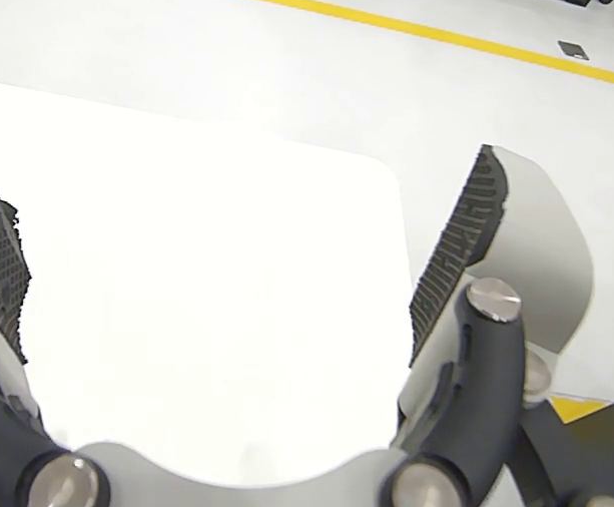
the spot at pixel (232, 135) vs the spot at pixel (262, 132) nearer camera:
spot at pixel (232, 135)
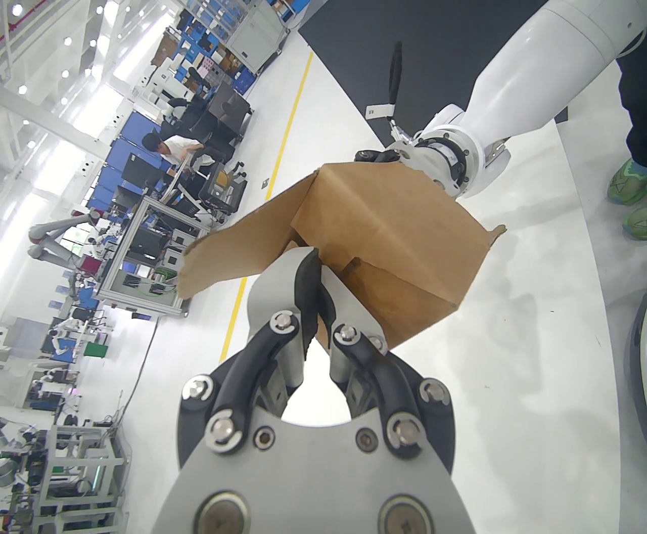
the spot at pixel (247, 126) vs the spot at pixel (109, 467) nearer camera:
spot at pixel (109, 467)
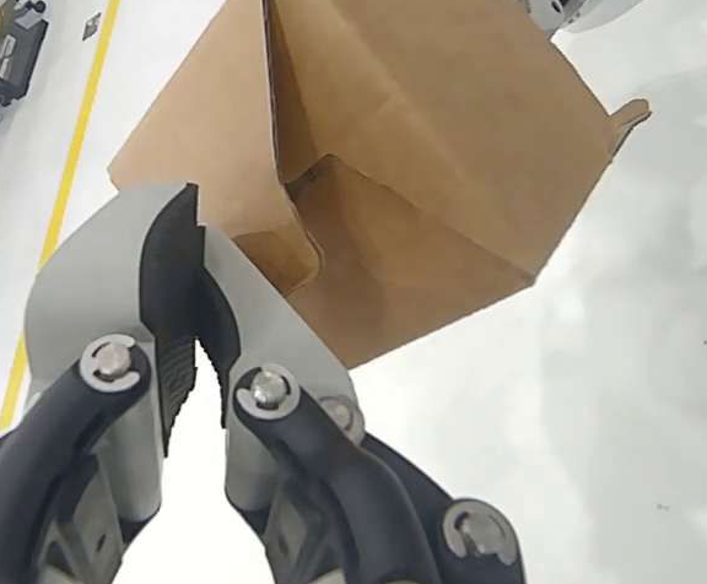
the spot at pixel (687, 382) vs the spot at pixel (195, 458) nearer camera:
spot at pixel (687, 382)
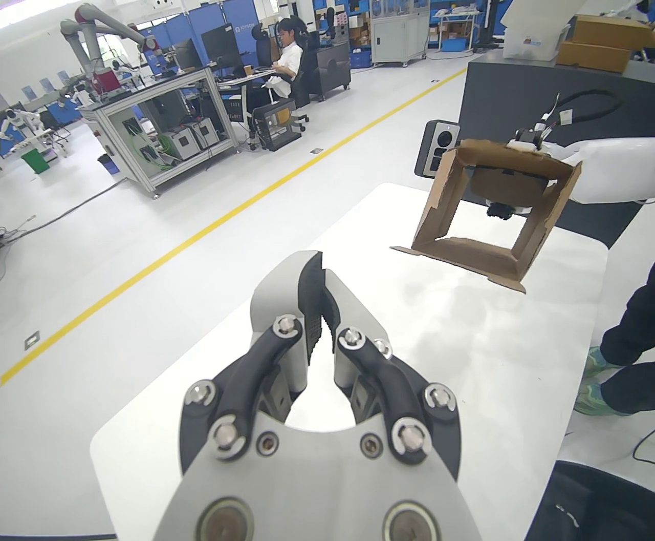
the spot at pixel (534, 81) vs the spot at pixel (375, 129) nearer camera:
spot at pixel (534, 81)
